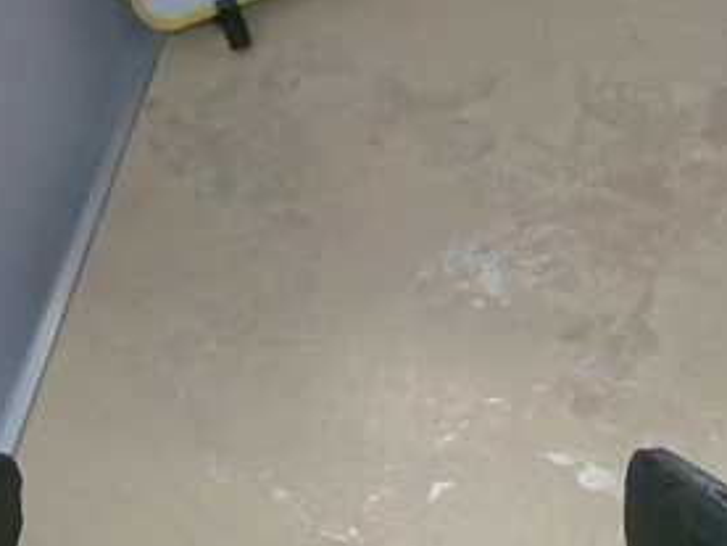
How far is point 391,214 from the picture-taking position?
554mm

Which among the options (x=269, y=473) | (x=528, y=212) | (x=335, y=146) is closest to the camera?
(x=269, y=473)

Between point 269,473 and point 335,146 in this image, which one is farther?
point 335,146

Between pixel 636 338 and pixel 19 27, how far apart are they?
14.30 inches

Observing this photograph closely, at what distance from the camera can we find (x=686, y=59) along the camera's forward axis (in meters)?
0.57

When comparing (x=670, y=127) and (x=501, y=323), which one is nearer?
(x=501, y=323)

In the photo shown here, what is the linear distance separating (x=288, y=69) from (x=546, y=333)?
0.23 meters

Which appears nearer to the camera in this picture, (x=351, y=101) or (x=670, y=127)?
(x=670, y=127)

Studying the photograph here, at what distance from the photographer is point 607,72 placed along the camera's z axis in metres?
0.58

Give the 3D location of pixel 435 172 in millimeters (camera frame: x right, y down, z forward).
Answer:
(40, -54, 561)

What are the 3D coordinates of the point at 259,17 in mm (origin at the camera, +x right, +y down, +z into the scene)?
(-63, -156, 631)

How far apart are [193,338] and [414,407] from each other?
0.405ft

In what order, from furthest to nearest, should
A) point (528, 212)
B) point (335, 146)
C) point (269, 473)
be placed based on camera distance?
point (335, 146), point (528, 212), point (269, 473)

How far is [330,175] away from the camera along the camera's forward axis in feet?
1.87

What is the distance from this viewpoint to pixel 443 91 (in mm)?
586

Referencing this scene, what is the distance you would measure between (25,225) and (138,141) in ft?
0.27

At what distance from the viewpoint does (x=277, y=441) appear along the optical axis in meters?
0.50

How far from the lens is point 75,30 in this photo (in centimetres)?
60.5

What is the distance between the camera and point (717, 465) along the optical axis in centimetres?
46.7

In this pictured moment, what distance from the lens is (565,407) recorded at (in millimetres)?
491

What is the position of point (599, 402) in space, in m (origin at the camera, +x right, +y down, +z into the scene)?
(0.113, 0.062, 0.489)

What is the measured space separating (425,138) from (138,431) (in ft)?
0.72

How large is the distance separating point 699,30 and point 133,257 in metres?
0.34
